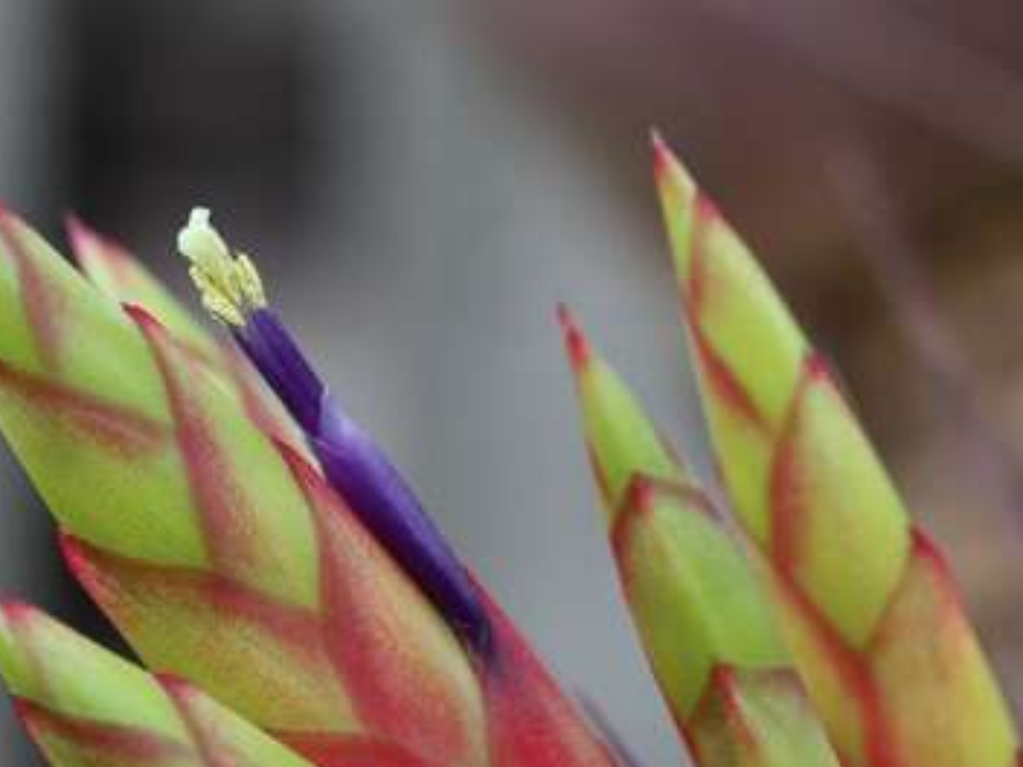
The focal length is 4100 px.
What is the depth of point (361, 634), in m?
0.234
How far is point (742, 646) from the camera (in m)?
0.244
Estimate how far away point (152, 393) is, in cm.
22.8
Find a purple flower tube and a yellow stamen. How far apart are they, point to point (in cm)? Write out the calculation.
Purple flower tube: pixel (335, 437), depth ≈ 24.7 cm
Yellow stamen: pixel (219, 271), depth ≈ 25.0 cm
Difference across the image ≈ 1.2 cm
Depth difference = 25.0 - 24.7 = 0.3 cm
Distance = √(difference across the image² + depth difference²) = √(1.2² + 0.3²) = 1.2 cm
